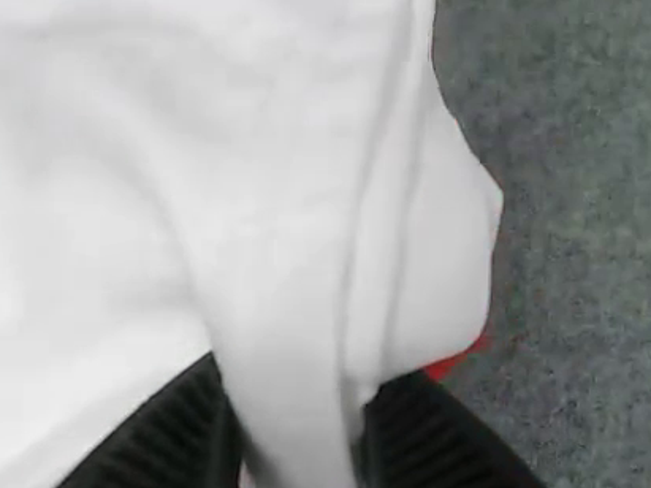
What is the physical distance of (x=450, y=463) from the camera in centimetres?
9.6

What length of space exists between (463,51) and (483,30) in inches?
0.47

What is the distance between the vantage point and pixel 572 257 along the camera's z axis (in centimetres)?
27.8

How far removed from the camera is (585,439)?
27.7 cm

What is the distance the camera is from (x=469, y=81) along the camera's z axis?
26.8cm

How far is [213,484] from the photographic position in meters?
0.095

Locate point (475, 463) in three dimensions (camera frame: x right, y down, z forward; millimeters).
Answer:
(20, 30, 96)

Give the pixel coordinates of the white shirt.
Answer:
(84, 170)

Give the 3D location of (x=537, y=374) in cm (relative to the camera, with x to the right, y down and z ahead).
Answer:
(8.1, 5.0, 27.2)

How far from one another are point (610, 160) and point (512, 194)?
46 mm

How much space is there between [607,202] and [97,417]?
217mm

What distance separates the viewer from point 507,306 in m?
0.270

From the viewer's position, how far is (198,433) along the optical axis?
0.103 meters

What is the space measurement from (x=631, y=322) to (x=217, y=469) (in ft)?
0.755

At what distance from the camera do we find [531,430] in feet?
0.889
